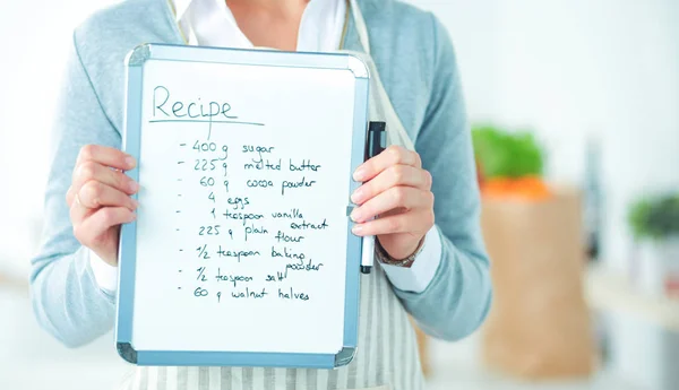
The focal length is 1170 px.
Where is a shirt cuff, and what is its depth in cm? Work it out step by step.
Position in the image: (419, 266)
Endpoints: (398, 288), (440, 237)
Size in pixels = sqrt((440 - 398)^2 + (288 - 237)^2) = 66 px
Actual size: about 6.8 cm
Distance = focal length * actual size / size in pixels = 1170 * 6.8 / 66 = 120.5 cm
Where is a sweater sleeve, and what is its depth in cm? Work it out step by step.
Position in the image: (450, 208)
Endpoints: (432, 16), (455, 339)
Size in pixels = sqrt((455 - 432)^2 + (339 - 16)^2) = 324 px
Actual size: about 35.5 cm
Distance = focal length * actual size / size in pixels = 1170 * 35.5 / 324 = 128.2 cm
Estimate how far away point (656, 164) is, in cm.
252.8
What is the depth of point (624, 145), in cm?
259.8
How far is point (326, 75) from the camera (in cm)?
115.5
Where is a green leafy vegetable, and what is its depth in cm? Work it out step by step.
Position in the image: (507, 153)
Endpoints: (473, 141), (542, 164)
Size in pixels = sqrt((542 - 473)^2 + (164 - 141)^2) = 73 px
Actual size: about 13.3 cm
Distance = focal length * actual size / size in pixels = 1170 * 13.3 / 73 = 213.2 cm
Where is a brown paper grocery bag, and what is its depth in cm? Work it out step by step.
Position in the image: (536, 287)
Endpoints: (532, 201), (543, 378)
Size in pixels = sqrt((543 - 532)^2 + (378 - 201)^2) = 177 px
Actual size: about 31.2 cm
Distance = focal length * actual size / size in pixels = 1170 * 31.2 / 177 = 206.2 cm
